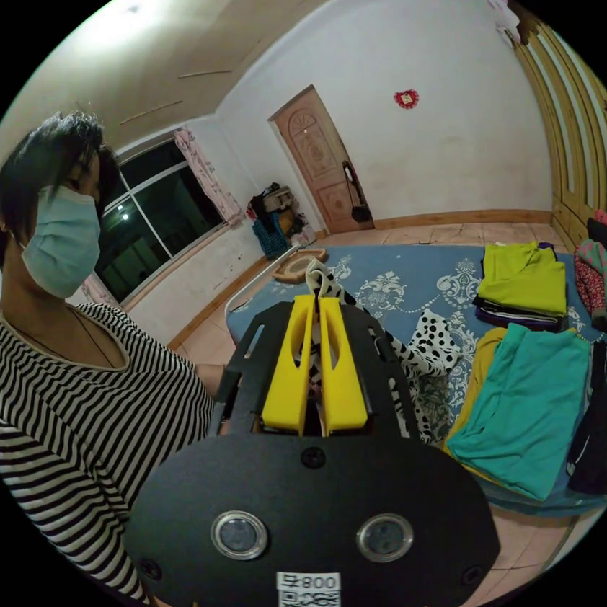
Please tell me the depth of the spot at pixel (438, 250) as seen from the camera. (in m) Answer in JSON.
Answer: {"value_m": 0.933}
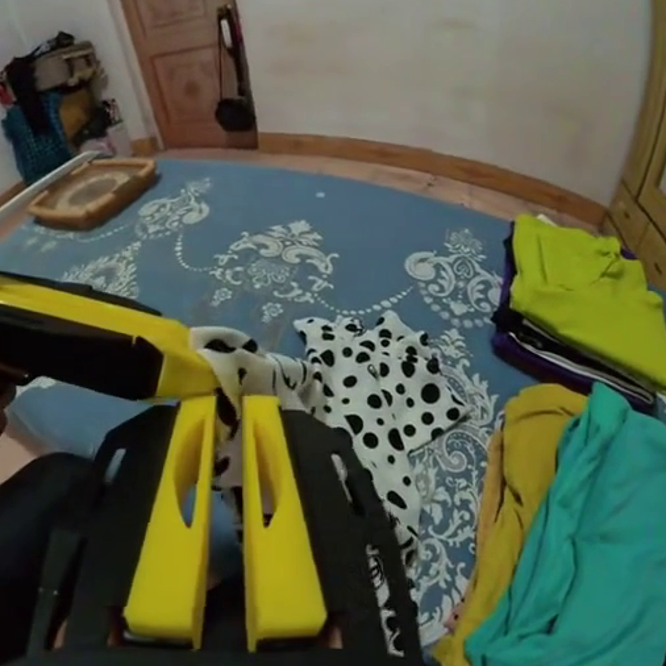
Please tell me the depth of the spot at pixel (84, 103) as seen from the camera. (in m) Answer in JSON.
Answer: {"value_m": 2.401}
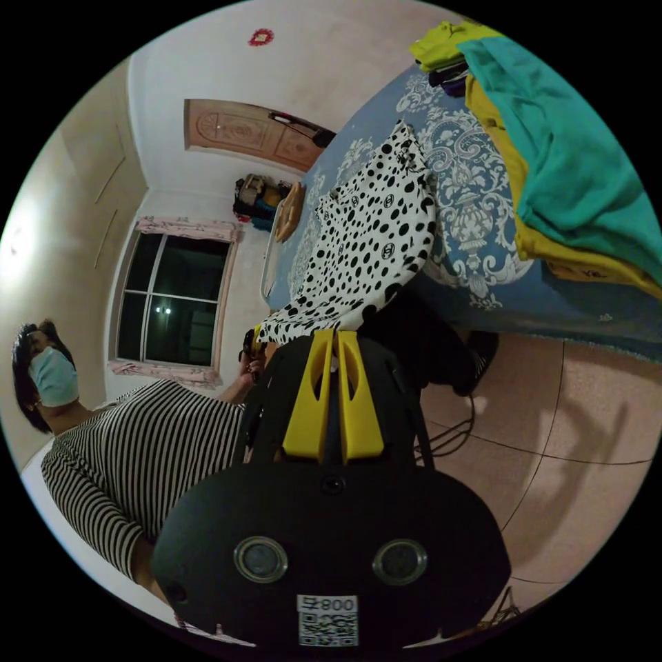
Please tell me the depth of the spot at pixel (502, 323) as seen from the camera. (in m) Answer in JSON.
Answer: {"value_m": 0.280}
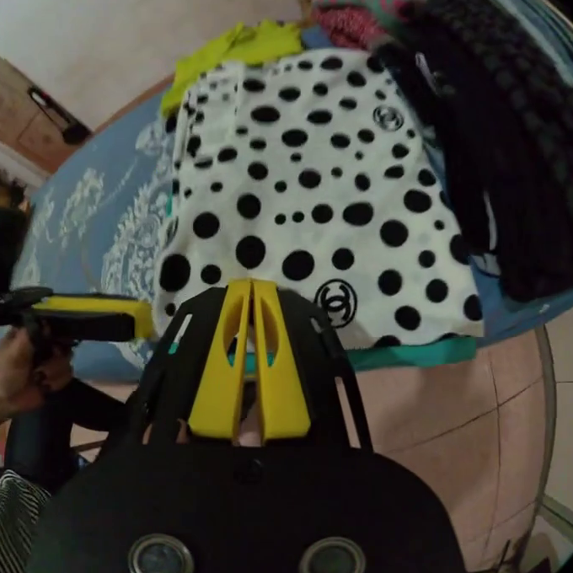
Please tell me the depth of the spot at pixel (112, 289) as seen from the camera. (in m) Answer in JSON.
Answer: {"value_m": 0.435}
